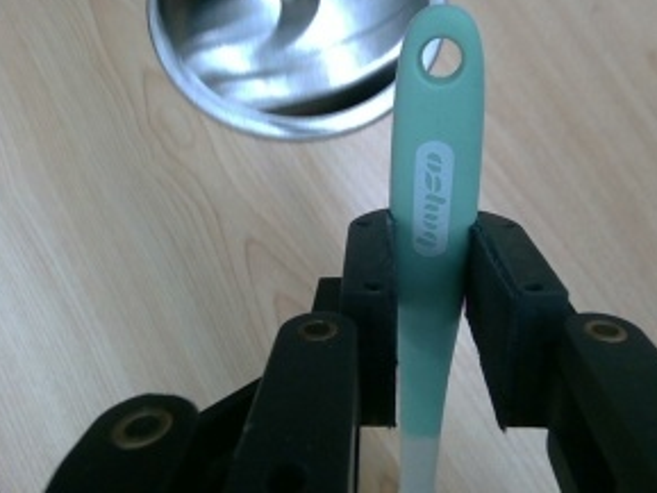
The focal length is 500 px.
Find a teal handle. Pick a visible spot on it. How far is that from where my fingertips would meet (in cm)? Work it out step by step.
Where the fingertips would meet: at (426, 248), depth ≈ 11.2 cm
Teal handle: at (437, 132), depth ≈ 8.9 cm
Forward = object depth − fingertip depth = 8.9 − 11.2 = -2.3 cm
Right of the fingertips ≈ 0.0 cm
Down from the fingertips ≈ -2.2 cm
Distance = √(forward² + right² + down²) = √((-2.3)² + 0.0² + (-2.2)²) = 3.2 cm
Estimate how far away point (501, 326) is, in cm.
7.9
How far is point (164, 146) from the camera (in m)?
0.23
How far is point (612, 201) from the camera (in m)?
0.24
